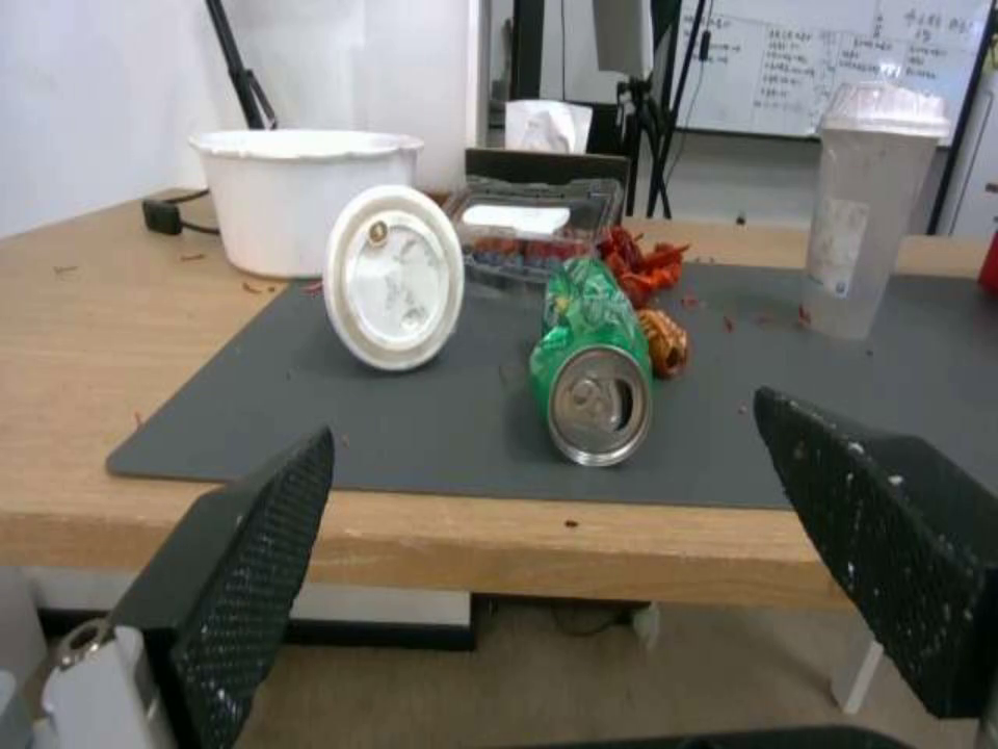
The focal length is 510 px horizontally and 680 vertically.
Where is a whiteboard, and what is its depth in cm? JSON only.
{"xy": [781, 55], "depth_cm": 230.8}
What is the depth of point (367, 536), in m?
0.226
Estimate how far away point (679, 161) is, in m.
2.651
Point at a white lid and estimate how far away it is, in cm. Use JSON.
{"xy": [393, 279], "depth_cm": 32.3}
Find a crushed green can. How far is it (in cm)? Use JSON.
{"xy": [591, 365], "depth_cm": 25.5}
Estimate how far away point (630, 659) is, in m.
1.156
